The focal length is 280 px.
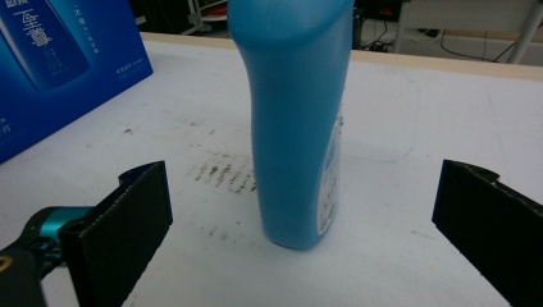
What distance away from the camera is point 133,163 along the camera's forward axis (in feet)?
0.90

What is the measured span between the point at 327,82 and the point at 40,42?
0.33 metres

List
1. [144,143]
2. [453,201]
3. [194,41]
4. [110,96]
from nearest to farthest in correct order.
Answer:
[453,201] < [144,143] < [110,96] < [194,41]

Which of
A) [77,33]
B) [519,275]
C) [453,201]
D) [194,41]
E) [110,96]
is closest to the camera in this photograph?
[519,275]

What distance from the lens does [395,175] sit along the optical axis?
233 millimetres

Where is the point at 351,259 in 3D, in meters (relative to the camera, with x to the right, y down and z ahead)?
(0.053, 0.070, 0.182)

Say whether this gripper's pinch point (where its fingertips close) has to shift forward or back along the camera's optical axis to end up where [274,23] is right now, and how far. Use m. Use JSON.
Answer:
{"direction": "back", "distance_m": 0.017}

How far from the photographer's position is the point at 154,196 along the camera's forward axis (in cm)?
8.8

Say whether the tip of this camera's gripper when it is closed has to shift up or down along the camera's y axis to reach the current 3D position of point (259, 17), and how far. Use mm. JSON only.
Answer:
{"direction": "up", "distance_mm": 54}

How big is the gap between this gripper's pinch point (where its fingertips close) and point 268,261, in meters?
0.10

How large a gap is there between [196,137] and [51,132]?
181mm

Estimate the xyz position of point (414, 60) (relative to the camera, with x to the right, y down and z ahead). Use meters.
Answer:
(0.218, -0.140, 0.421)

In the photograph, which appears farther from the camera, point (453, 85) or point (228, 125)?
point (453, 85)

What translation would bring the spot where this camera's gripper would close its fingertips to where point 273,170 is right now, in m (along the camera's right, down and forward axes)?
(-0.008, 0.003, 0.031)

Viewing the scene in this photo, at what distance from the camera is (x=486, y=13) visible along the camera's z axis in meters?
1.30

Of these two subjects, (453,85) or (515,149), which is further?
(453,85)

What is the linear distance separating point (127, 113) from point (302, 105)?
301 mm

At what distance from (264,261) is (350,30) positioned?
148 mm

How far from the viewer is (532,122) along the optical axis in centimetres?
26.8

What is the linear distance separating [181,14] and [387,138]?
2.25 meters

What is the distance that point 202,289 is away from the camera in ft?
0.58

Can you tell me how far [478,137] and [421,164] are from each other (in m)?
0.07

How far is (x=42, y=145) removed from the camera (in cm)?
31.1

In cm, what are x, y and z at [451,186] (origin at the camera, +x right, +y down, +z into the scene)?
(5.8, 1.1, 8.8)

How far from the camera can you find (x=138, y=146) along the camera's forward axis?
294mm

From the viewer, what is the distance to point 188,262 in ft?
0.62

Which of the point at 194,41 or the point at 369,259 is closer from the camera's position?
the point at 369,259
